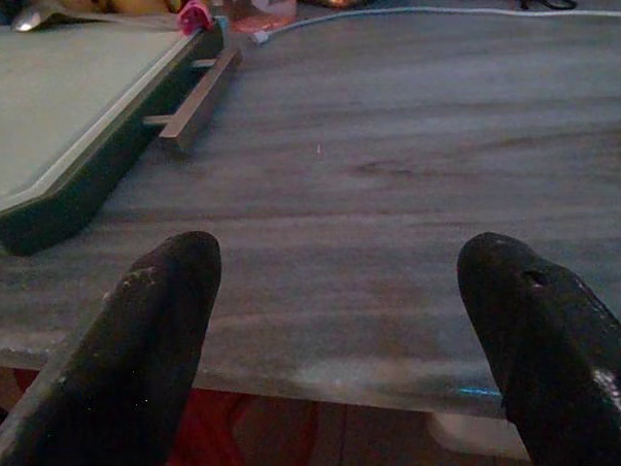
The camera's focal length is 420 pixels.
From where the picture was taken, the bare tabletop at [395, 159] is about 8.9 inches away.
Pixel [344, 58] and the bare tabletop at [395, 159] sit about 6.2 inches from each other.
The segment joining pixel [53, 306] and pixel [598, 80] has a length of 13.8 inches.
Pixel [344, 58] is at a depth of 13.4 inches.
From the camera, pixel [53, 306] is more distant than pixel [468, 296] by 2.7 inches.
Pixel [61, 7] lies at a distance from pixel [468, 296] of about 17.3 inches.
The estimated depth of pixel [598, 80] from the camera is 11.2 inches.
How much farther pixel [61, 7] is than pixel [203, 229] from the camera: 7.2 inches.
